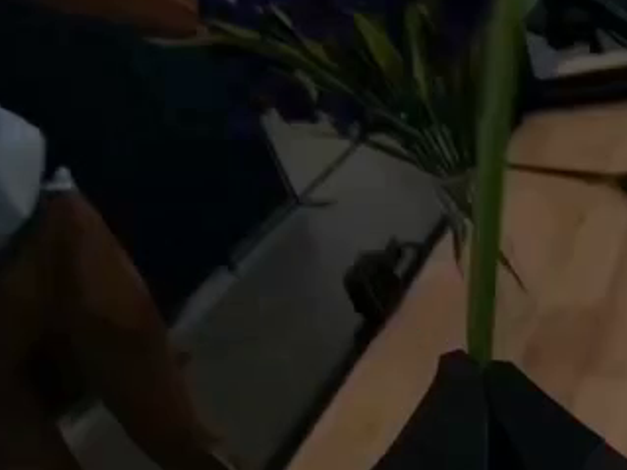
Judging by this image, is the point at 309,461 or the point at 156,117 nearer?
the point at 309,461

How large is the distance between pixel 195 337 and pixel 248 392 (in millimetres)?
523

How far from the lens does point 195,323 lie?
266.9 centimetres

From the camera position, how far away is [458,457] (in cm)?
6.7

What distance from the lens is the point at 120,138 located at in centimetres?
246.5

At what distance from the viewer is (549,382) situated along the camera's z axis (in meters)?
0.443

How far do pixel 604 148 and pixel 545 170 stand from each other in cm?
7.2

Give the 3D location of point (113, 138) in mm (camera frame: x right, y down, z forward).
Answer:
(-695, -337, 2444)

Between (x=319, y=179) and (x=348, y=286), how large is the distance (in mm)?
2806

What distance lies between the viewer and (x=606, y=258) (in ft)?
1.751

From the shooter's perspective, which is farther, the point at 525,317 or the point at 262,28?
the point at 525,317

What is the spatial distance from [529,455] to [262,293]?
8.508 ft

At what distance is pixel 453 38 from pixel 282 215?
2.772m

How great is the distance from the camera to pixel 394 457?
0.223 ft

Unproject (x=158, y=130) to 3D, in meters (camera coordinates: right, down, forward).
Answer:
(-0.574, -0.392, 2.594)

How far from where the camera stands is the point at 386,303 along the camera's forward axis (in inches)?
23.42

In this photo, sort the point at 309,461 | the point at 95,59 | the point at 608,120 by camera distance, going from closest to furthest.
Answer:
the point at 309,461 → the point at 608,120 → the point at 95,59

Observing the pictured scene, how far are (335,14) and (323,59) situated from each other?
0.026 m

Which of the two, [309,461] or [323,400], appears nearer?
[309,461]

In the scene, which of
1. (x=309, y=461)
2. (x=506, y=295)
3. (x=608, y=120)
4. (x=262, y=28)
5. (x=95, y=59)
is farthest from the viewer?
(x=95, y=59)

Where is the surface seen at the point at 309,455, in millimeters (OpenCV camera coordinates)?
(-2, 170, 491)

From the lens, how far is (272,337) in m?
2.341

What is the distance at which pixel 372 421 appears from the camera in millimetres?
492
